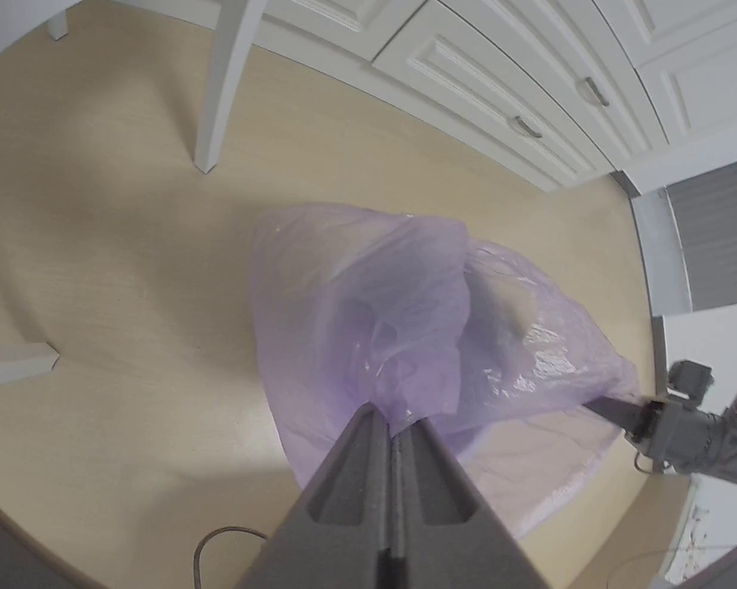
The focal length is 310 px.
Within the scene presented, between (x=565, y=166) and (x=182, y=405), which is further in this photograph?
(x=565, y=166)

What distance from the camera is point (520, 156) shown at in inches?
29.78

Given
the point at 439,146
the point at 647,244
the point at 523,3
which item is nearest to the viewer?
the point at 523,3

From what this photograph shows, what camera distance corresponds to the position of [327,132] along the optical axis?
51.6 cm

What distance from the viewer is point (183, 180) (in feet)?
1.259

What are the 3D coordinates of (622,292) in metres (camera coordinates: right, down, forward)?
(1.363, 0.035, 1.356)

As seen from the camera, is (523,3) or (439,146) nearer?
(523,3)

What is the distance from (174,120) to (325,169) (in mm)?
260

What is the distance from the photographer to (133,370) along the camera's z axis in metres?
0.334

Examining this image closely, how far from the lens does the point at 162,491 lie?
329 millimetres

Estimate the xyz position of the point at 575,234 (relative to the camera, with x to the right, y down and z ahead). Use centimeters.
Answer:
(82.8, -21.8, 106.0)

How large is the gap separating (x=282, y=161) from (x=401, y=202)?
0.244 meters

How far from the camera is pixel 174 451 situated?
0.346m

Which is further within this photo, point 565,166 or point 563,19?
point 565,166

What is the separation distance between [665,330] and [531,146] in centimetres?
197.3

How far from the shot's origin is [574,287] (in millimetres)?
976

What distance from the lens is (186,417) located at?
1.184ft

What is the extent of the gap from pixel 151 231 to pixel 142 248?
2.4 cm

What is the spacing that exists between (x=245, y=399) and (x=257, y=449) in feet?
0.236

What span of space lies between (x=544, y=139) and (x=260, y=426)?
866 mm

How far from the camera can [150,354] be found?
1.140 ft

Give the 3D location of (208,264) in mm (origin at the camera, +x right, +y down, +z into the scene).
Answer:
(-218, -36, 397)

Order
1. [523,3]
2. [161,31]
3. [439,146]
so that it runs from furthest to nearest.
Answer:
[439,146]
[161,31]
[523,3]
